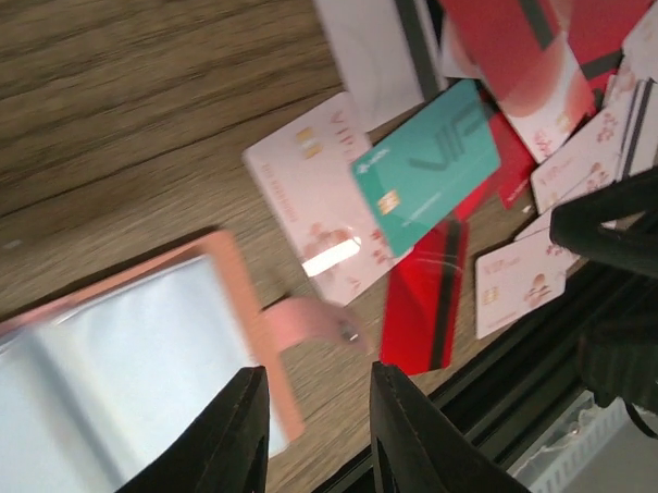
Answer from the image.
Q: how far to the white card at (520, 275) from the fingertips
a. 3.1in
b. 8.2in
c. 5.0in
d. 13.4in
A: b
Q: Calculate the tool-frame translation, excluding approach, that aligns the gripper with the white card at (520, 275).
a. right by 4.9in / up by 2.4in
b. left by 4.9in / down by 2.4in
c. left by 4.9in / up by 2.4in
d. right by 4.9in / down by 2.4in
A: d
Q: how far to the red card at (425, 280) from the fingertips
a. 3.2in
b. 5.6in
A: b
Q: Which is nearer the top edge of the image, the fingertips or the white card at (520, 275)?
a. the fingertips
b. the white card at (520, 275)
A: b
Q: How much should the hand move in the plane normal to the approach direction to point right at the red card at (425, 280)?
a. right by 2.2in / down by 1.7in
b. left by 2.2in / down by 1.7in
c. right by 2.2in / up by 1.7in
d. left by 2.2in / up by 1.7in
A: a
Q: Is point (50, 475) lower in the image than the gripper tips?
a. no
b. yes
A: b
